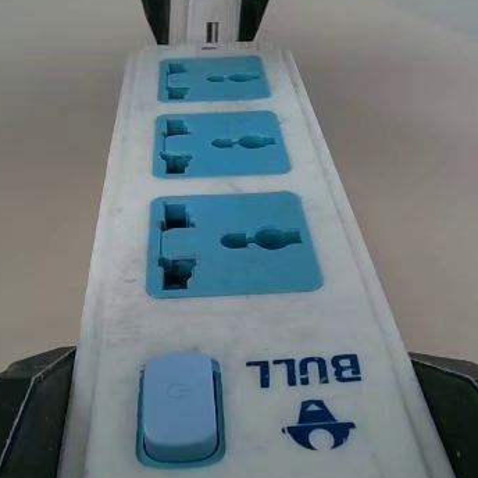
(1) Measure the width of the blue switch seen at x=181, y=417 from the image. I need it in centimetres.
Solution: 1.1 cm.
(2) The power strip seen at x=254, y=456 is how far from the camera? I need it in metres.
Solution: 0.074 m.
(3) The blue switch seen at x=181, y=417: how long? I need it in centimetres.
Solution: 1.7 cm.
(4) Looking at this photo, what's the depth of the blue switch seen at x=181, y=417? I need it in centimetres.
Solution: 7.6 cm.
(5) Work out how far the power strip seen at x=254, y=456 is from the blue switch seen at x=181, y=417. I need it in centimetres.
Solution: 1.1 cm.
